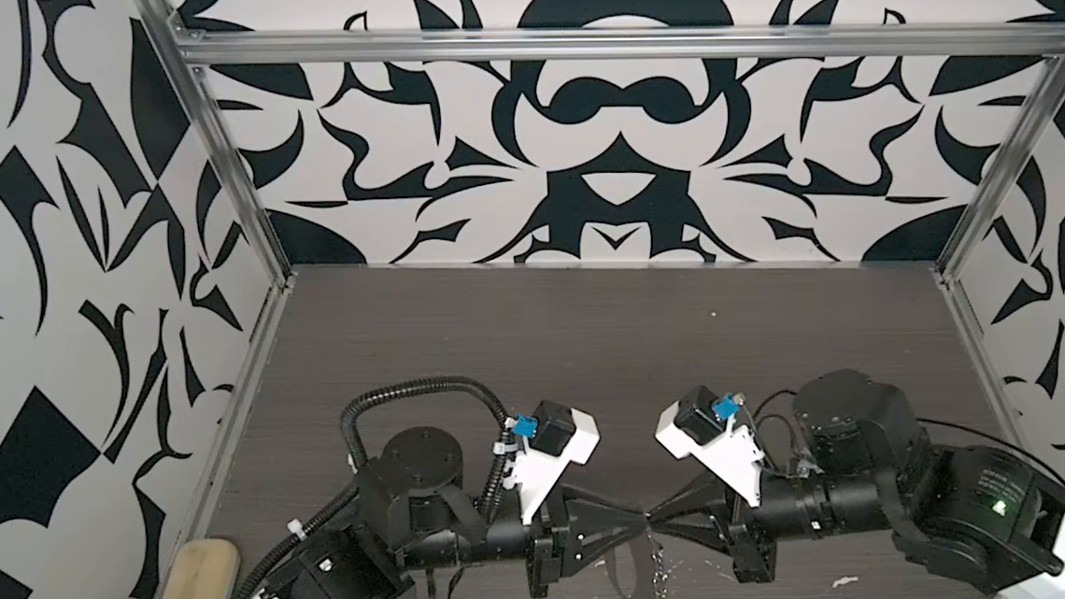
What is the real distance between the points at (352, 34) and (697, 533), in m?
0.79
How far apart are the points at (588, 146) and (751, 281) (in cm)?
38.4
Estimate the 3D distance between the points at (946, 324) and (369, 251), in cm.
100.3
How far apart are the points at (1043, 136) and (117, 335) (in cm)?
128.6
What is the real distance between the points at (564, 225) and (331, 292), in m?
0.42
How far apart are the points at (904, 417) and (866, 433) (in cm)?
2.8
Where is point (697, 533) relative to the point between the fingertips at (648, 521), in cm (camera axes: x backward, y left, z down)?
1.9, -3.8, 0.4
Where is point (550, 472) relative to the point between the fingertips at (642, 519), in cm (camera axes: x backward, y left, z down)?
6.4, 7.4, -5.2
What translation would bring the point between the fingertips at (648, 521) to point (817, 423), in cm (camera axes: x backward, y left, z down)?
13.4, -9.9, -9.9
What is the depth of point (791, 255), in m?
1.26
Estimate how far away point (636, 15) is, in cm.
95.1
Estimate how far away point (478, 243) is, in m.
1.23
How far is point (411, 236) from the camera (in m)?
1.23
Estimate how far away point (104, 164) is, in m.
0.83
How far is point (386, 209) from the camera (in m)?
1.17
